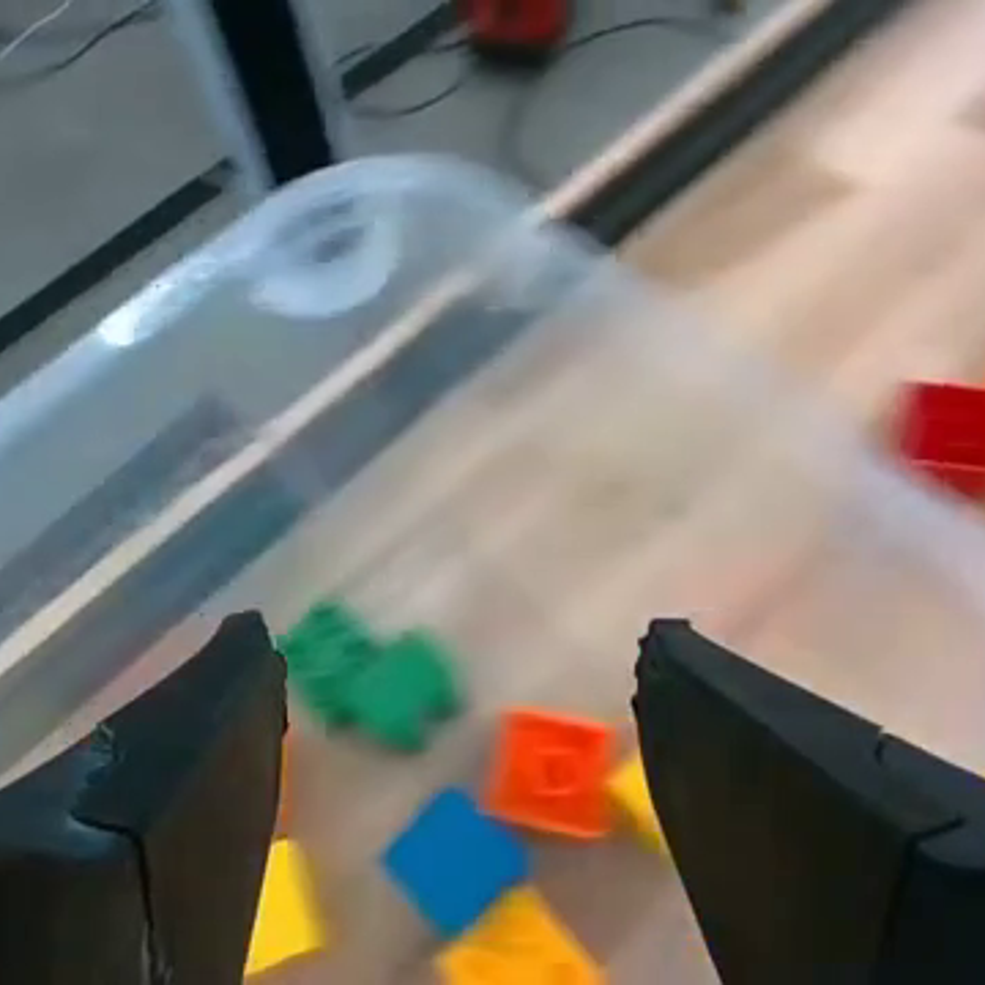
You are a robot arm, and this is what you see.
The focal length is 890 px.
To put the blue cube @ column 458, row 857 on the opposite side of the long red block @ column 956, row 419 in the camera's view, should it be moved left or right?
Right.

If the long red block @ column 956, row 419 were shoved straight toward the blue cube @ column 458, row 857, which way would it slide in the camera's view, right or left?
Left.

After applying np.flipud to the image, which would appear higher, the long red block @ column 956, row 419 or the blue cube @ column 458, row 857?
The blue cube.

